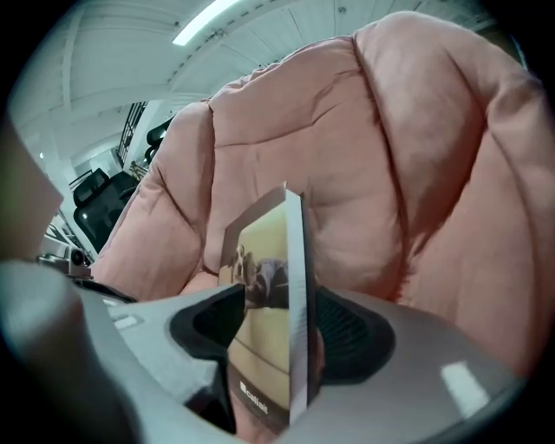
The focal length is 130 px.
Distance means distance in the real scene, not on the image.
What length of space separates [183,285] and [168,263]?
0.193ft

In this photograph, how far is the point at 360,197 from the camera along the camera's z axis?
0.456ft

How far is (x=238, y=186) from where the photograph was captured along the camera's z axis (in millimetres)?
250

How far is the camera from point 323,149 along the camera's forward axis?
0.173 meters

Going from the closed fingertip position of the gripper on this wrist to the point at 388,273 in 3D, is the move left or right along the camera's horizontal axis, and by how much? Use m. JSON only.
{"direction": "right", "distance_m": 0.131}

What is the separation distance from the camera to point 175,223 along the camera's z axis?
246mm

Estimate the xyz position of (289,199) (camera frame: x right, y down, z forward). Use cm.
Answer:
(1.0, -2.1, 10.8)

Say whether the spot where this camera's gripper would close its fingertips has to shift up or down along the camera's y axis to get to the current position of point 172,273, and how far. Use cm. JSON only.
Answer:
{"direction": "down", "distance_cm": 4.3}

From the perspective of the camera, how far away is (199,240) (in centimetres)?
28.2

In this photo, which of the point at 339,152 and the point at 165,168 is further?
the point at 165,168

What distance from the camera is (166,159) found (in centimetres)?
24.2

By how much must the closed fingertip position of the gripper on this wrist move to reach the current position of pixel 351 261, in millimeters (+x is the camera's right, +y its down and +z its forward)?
(92, -12, 31)

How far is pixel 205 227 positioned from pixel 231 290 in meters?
0.258

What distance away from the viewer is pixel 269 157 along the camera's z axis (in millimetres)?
229

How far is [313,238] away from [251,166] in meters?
0.179

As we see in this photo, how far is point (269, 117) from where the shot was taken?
0.205m

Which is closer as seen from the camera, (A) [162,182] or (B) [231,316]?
(B) [231,316]

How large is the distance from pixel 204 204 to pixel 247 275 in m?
0.236

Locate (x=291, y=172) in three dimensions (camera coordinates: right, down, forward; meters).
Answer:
(0.023, -0.087, 0.205)

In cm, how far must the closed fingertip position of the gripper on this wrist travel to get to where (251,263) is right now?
2.8

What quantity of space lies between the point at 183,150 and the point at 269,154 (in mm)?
217

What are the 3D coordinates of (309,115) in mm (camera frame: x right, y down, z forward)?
(53, -187, 183)

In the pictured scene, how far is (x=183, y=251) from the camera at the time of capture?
243mm

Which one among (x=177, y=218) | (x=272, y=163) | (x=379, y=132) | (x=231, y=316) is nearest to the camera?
(x=231, y=316)

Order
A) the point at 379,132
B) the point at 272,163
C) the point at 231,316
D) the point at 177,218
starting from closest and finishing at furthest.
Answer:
1. the point at 231,316
2. the point at 379,132
3. the point at 272,163
4. the point at 177,218

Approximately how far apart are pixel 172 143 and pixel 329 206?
0.388 meters
